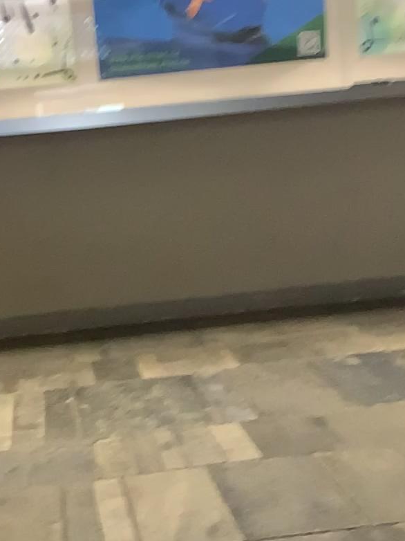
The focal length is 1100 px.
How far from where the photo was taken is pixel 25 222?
4.01 m

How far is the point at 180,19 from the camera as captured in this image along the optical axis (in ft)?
13.1

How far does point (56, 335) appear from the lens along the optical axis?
13.2 feet

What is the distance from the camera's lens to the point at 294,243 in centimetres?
418

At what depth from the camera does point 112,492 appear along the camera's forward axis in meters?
2.24

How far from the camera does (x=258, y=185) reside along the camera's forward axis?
4.15 meters

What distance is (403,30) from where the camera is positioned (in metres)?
4.12
